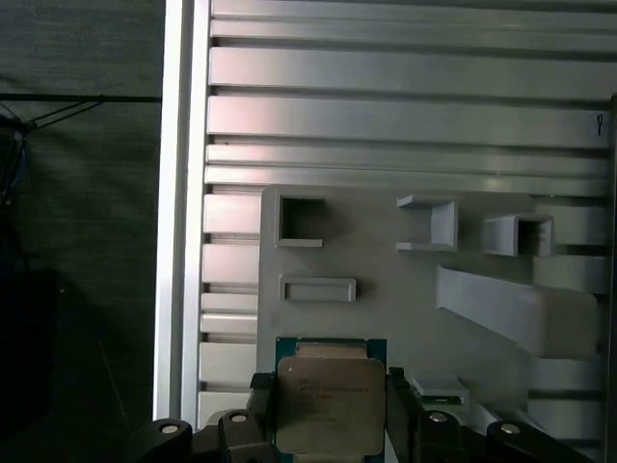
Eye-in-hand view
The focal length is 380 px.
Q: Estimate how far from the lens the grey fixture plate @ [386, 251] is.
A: The grey fixture plate @ [386, 251] sits about 303 mm away.
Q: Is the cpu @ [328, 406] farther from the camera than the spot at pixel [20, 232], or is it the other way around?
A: The spot at pixel [20, 232] is deeper.
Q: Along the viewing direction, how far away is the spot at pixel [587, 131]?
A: About 311 mm from the camera.
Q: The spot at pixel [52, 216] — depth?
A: Around 1161 mm.
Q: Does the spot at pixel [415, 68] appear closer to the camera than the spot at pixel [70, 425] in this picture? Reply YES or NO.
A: YES.
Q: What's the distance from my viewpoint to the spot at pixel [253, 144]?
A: It's roughly 311 mm from the lens.
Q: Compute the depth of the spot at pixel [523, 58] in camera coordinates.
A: That's 311 mm.
